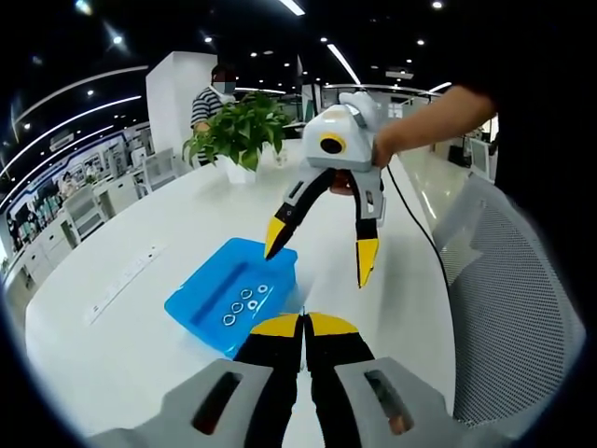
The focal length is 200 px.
pixel (273,270) camera depth (m)	0.305
pixel (223,147) camera depth (m)	0.567
pixel (195,77) camera depth (m)	2.264
pixel (438,110) camera depth (m)	0.199
pixel (220,349) camera depth (m)	0.151
pixel (438,84) camera depth (m)	3.689
